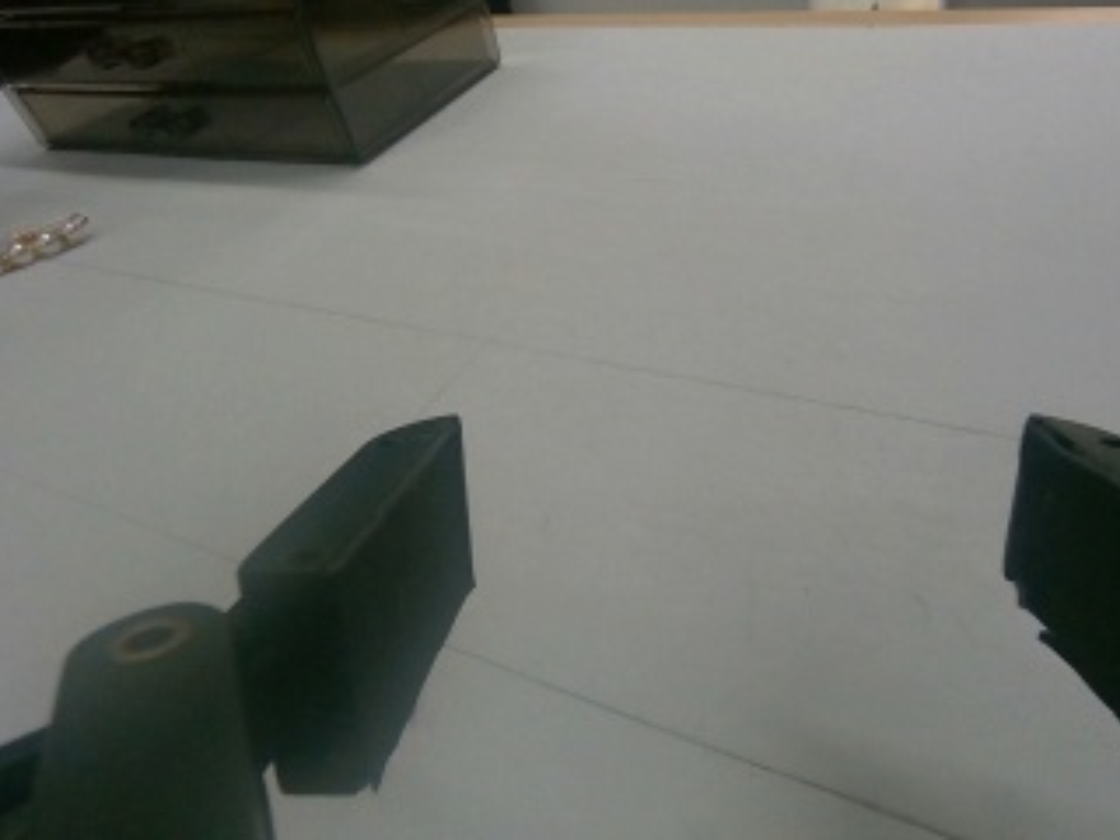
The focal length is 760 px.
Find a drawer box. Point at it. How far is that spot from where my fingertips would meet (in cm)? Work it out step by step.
Where the fingertips would meet: pixel (731, 463), depth ~ 11.2 cm
Drawer box: pixel (246, 68), depth ~ 33.6 cm
Ahead = object depth - fingertip depth = 33.6 - 11.2 = 22.4 cm
Right of the fingertips ~ -19.7 cm
Down from the fingertips ~ -16.3 cm
Straight-line distance = sqrt(ahead**2 + right**2 + down**2) = sqrt(22.4**2 + (-19.7)**2 + (-16.3)**2) = 34.0 cm
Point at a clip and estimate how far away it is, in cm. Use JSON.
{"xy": [12, 250], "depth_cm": 31.9}
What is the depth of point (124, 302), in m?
0.284
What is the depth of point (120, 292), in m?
0.291
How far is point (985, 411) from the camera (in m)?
0.188
